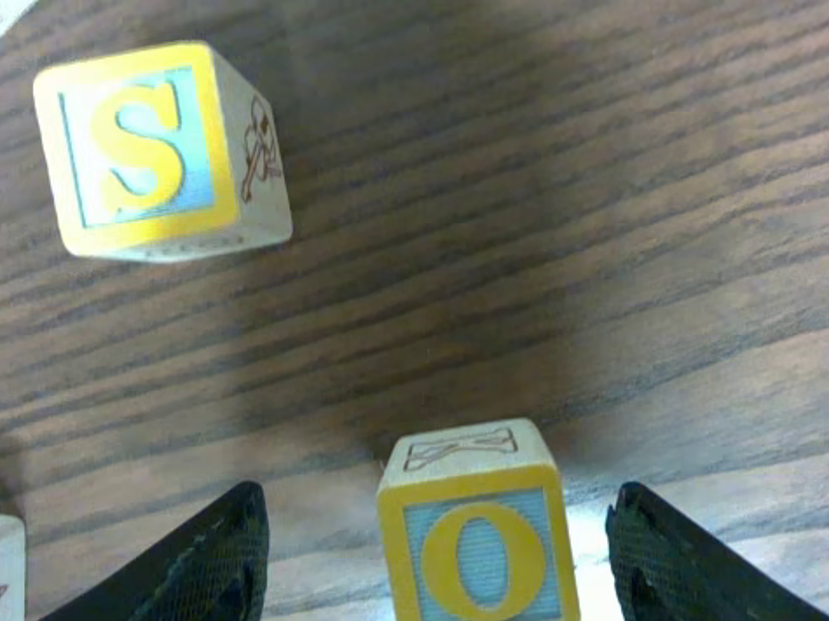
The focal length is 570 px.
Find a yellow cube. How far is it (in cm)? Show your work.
Location: (473, 529)
Edges: (385, 547), (564, 519)
Size in pixels = √((564 − 385)² + (547 − 519)²) = 181 px
Real size ≈ 2.9 cm
Depth = focal length × real size / size in pixels = 570 × 2.9 / 181 = 9.1 cm
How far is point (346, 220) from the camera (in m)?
0.119
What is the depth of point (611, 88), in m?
0.116
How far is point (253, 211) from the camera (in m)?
0.097
